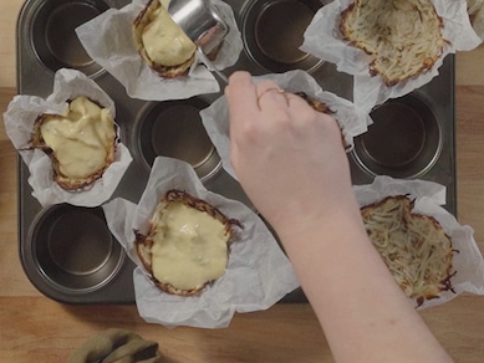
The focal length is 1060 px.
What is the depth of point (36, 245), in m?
0.825
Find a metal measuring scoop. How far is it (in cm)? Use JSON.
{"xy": [198, 21], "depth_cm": 78.8}
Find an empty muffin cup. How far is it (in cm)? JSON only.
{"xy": [75, 248], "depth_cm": 86.2}
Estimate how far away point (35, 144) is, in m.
0.815
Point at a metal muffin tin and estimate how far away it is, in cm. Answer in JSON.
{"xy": [177, 127], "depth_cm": 85.8}
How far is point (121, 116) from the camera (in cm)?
82.7
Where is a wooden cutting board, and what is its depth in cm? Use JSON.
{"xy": [285, 343], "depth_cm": 84.9}
